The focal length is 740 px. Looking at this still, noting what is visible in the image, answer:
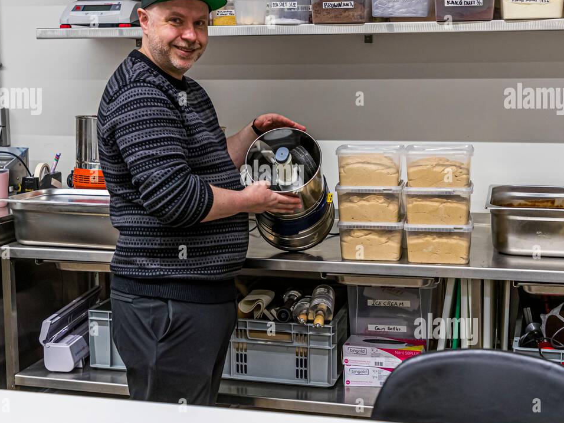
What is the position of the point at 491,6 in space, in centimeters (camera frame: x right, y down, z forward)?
(71, -69, 251)

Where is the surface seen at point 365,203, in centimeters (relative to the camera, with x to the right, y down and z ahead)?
(27, -3, 244)

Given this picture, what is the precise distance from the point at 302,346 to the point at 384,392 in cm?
124

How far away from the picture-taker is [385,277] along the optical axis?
8.11 feet

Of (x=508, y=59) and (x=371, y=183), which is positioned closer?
(x=371, y=183)

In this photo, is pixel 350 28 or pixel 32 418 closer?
pixel 32 418

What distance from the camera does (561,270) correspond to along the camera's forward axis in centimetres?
231

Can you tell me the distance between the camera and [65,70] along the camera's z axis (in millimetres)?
3406

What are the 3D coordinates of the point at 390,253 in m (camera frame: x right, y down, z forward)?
(0.36, 0.14, 2.45)

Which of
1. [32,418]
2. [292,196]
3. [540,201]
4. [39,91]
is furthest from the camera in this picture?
[39,91]

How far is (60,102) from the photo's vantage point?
3434mm

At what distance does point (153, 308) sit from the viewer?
2.11m

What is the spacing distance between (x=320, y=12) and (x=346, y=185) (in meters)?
0.66

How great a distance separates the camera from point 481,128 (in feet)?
9.81

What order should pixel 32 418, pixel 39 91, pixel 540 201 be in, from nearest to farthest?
1. pixel 32 418
2. pixel 540 201
3. pixel 39 91

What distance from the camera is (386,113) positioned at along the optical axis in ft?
10.1

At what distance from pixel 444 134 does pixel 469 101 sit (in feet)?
0.54

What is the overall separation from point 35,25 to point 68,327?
4.72 feet

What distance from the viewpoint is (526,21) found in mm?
2483

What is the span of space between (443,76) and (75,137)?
1.66 meters

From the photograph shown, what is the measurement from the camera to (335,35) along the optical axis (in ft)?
10.1

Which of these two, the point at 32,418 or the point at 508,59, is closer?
the point at 32,418

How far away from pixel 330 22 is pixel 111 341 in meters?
1.45
